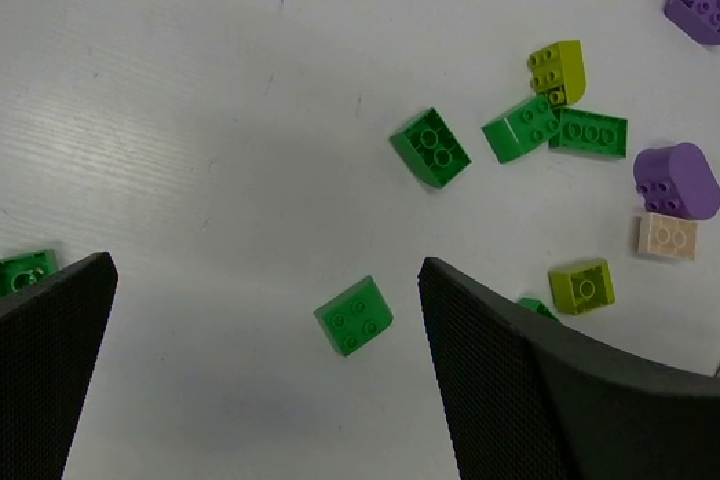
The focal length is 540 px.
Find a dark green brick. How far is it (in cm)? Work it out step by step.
Position in the image: (354, 314)
Edges: (327, 336), (384, 298)
Span in pixels = √((384 − 327)² + (336 − 298)²) = 69 px
Real span ≈ 4.6 cm
Depth = focal length × real span / span in pixels = 540 × 4.6 / 69 = 36.0 cm
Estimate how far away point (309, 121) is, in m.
0.363
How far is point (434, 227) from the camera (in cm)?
38.3
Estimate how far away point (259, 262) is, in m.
0.350
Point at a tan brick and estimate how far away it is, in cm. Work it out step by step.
Position in the image: (669, 235)
Edges: (664, 258), (669, 217)
Span in pixels = √((669 − 664)² + (258 − 217)²) = 41 px
Real span ≈ 3.2 cm
Depth = focal length × real span / span in pixels = 540 × 3.2 / 41 = 42.1 cm
